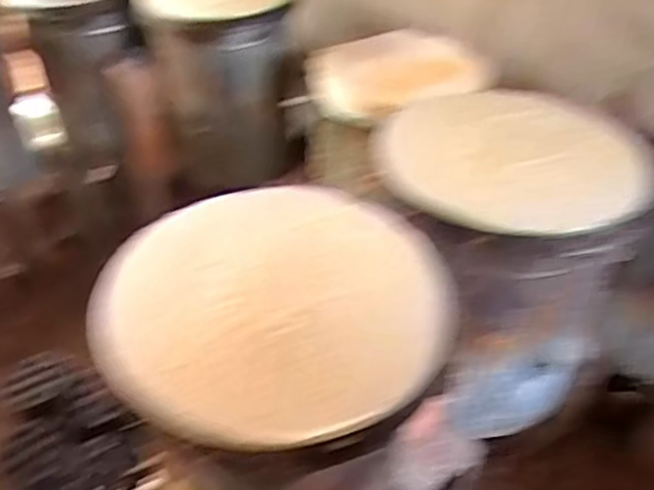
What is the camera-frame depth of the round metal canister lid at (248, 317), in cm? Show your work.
Edge pixels: (87, 317), (456, 317)
Physical size parallel to the image plane ≈ 42.9 cm
Apparent size = 456 − 87 = 369 px
Focal length ≈ 590 px
Distance from the camera = focal length × physical size / apparent size = 590 × 42.9 / 369 = 68.6 cm
